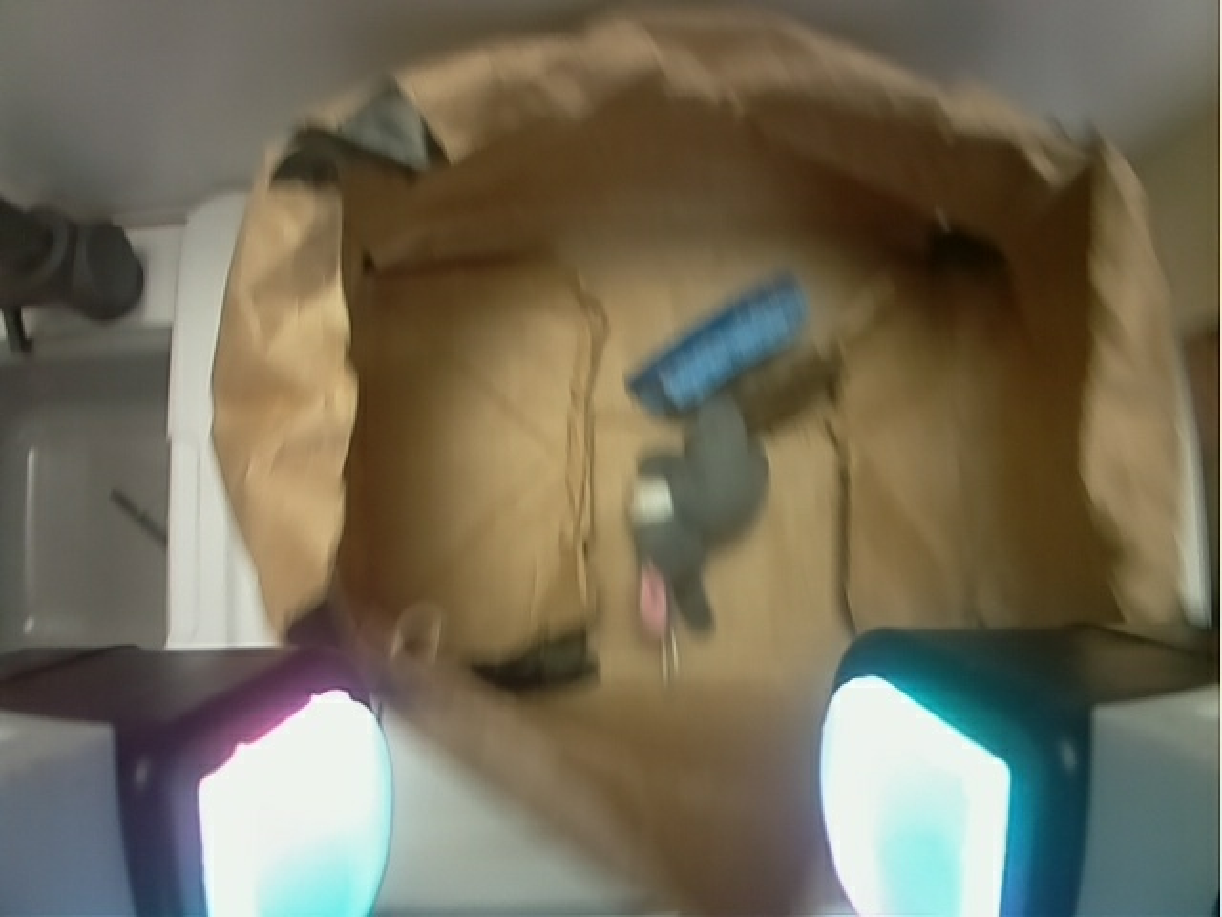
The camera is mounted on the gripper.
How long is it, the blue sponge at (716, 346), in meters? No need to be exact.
0.07
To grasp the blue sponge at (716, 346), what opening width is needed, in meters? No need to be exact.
0.03
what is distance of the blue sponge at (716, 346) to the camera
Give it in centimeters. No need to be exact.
23
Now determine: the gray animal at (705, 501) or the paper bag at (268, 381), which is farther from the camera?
gray animal
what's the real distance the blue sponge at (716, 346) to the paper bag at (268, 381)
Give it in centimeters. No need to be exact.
15
